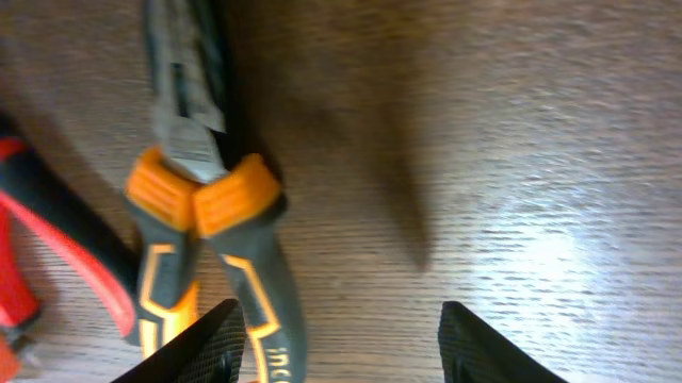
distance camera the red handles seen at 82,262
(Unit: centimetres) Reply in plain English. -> The distance between the camera and the red handles seen at 82,262 comes out to 11.5 cm.
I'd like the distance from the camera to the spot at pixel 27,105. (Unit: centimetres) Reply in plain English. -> The spot at pixel 27,105 sits 10.2 cm from the camera.
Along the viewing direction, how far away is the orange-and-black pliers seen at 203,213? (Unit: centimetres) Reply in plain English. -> Along the camera's viewing axis, the orange-and-black pliers seen at 203,213 are 8.4 cm out.
